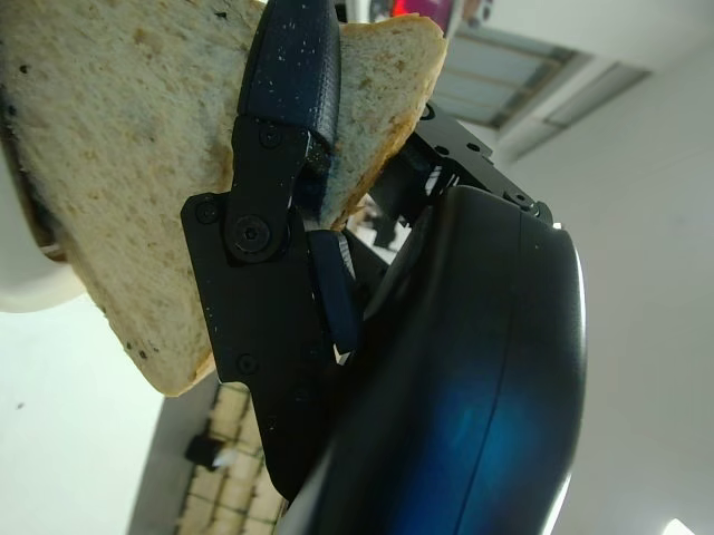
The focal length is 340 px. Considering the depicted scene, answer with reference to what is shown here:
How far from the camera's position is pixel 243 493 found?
8.401 ft
